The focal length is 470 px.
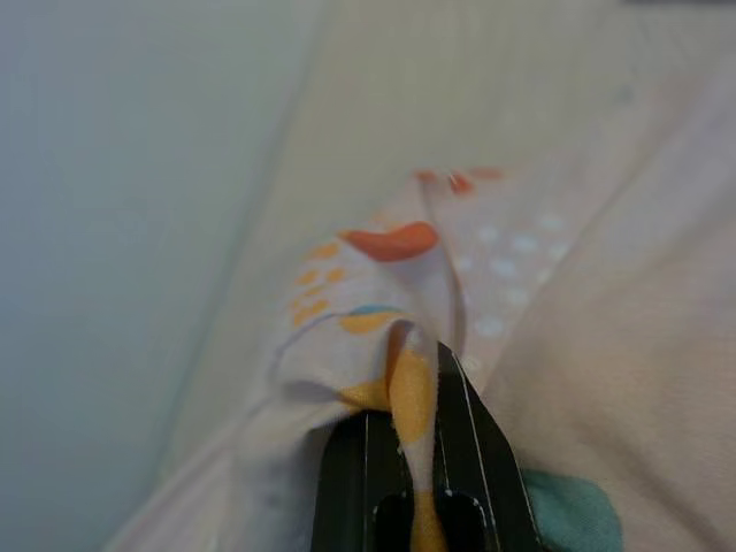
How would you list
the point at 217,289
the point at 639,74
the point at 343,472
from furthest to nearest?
the point at 217,289
the point at 639,74
the point at 343,472

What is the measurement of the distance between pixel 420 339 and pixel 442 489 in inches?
0.90

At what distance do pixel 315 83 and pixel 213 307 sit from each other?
1.716ft

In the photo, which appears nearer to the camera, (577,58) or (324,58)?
(577,58)

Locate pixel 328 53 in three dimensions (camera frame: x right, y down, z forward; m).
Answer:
(-0.085, -0.441, 0.928)

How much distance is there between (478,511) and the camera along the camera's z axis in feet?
0.213

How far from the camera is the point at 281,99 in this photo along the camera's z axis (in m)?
0.919

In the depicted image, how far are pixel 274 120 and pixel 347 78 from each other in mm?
179

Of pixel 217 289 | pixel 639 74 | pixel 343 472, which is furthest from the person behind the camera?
pixel 217 289

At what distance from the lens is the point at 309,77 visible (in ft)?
3.014

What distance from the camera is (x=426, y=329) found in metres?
0.083

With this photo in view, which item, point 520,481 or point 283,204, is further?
point 283,204

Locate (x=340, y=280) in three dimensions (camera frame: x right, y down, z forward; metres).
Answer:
(-0.007, 0.001, 0.104)

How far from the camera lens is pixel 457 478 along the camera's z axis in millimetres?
68

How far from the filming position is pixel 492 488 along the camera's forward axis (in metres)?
0.068

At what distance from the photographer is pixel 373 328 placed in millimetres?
79

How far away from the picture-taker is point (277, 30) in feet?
3.025

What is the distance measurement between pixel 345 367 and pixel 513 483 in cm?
3.1

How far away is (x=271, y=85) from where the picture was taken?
90.8 centimetres

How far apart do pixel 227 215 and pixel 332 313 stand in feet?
2.655

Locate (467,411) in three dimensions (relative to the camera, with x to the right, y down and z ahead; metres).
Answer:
(0.017, 0.024, 0.081)

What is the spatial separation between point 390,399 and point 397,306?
21 millimetres
